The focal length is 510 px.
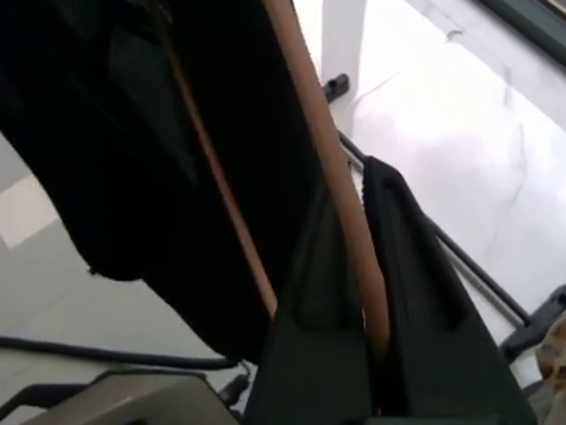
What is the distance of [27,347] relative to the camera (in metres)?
1.086

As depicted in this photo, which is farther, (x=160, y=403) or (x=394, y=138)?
(x=394, y=138)

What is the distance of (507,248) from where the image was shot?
112.1cm

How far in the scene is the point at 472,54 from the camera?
1.341 metres

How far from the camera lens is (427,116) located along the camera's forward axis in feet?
4.170

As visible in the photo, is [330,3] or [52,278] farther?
[330,3]

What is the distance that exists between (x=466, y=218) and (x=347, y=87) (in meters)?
0.452

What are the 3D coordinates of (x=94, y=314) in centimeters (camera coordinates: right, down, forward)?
(-39.7, 21.5, 111.3)

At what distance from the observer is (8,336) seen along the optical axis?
1097 mm

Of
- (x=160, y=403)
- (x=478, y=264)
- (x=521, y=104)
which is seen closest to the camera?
(x=160, y=403)

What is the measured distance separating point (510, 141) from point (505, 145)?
17 millimetres

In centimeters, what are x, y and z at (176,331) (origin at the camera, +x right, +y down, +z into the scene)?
(-21.9, 24.7, 108.6)

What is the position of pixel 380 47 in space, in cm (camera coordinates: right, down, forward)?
(27.1, -45.5, 136.9)

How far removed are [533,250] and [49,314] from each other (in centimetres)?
106.9

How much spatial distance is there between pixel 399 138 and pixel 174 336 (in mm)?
698

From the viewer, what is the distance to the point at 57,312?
1118mm

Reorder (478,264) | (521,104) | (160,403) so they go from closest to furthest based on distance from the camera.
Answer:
(160,403)
(478,264)
(521,104)

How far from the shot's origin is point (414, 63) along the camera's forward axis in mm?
1340

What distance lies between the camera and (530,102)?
127.0 centimetres

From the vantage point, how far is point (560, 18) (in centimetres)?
130.4

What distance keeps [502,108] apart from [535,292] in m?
0.480

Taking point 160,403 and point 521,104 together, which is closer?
point 160,403

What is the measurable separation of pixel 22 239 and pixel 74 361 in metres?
0.320
